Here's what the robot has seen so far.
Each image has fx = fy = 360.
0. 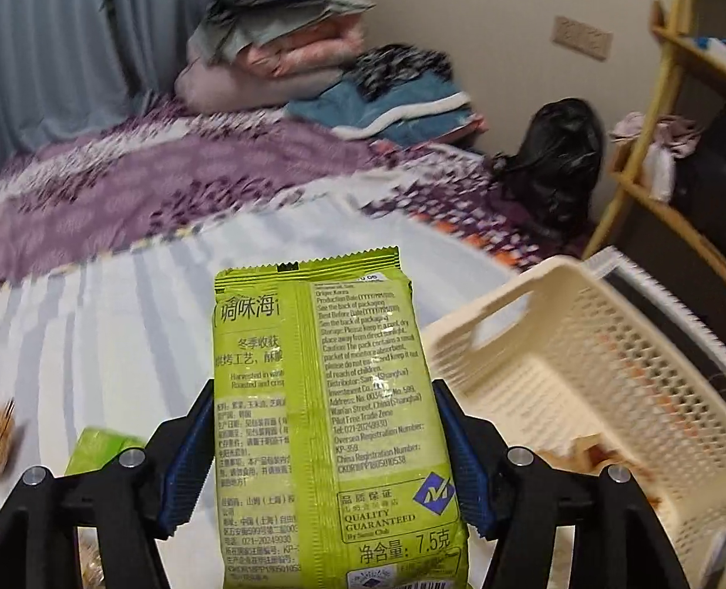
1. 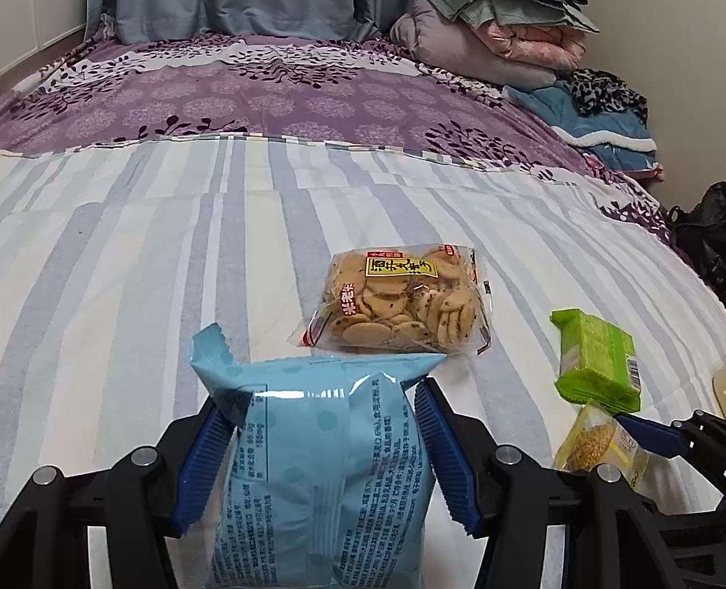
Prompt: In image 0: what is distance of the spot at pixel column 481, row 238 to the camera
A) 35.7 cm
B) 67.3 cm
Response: B) 67.3 cm

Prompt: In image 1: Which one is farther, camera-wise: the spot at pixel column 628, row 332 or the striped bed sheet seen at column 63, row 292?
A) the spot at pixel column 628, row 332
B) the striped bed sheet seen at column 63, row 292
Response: A) the spot at pixel column 628, row 332

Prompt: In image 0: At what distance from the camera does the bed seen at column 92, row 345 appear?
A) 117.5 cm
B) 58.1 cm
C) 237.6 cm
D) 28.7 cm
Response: D) 28.7 cm

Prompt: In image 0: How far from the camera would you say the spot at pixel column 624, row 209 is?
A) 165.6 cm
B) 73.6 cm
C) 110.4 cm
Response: B) 73.6 cm

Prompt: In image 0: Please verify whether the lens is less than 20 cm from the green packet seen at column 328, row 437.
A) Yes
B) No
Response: A) Yes

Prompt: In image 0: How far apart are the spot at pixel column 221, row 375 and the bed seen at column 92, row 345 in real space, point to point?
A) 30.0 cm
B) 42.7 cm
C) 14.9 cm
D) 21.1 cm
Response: A) 30.0 cm

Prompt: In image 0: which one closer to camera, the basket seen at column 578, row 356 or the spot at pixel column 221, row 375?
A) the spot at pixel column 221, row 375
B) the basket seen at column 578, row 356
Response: A) the spot at pixel column 221, row 375

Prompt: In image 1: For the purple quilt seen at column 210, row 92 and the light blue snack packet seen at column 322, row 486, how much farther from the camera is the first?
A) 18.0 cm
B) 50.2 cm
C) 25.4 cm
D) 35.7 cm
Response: B) 50.2 cm

